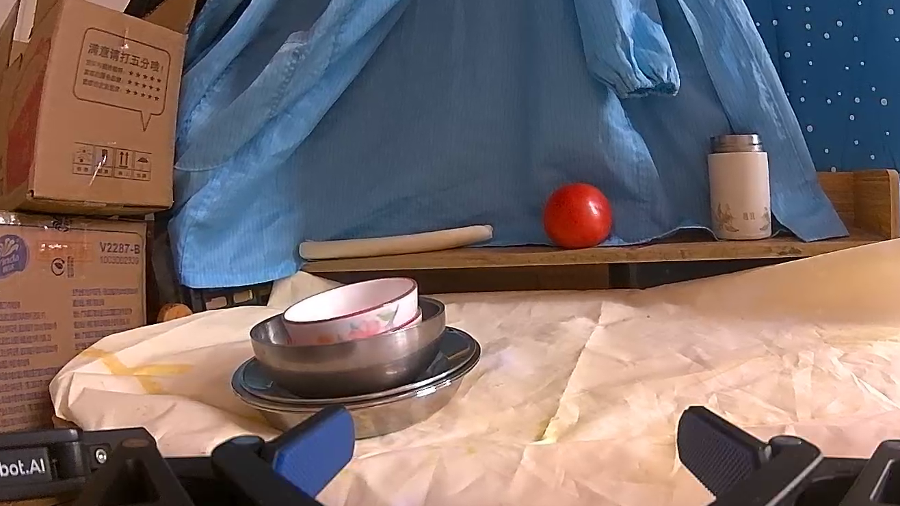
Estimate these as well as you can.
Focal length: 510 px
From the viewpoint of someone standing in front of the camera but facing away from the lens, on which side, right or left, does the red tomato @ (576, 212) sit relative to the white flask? left
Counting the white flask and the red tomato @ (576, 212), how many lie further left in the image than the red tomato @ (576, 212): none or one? none
